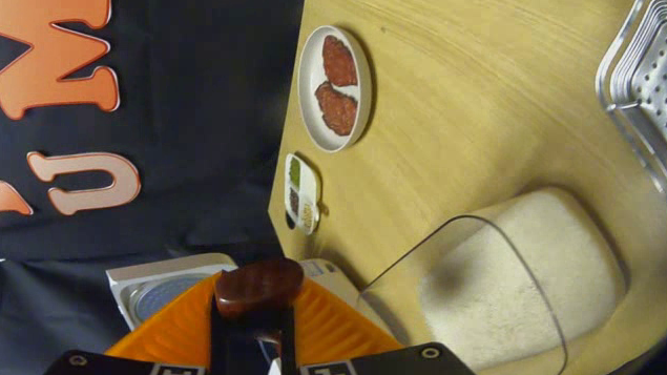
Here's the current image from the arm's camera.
Find the distance between the spot at 272,267 and the camera. Report lengths in metres. Round it.
Answer: Approx. 0.13 meters
Checking: how far is the spot at 319,235 from my camera right now (metres)? Round it.
Answer: Approx. 0.72 meters
I'm wondering how far the spot at 319,235 is from the spot at 272,267. Report lengths in metres. Round it.
Answer: Approx. 0.60 meters
Let me know the depth of the spot at 295,348. Report lengths in metres. Round it.
Answer: Approx. 0.09 meters
Is the spot at 259,13 set back farther from the camera than the spot at 412,41?
Answer: Yes
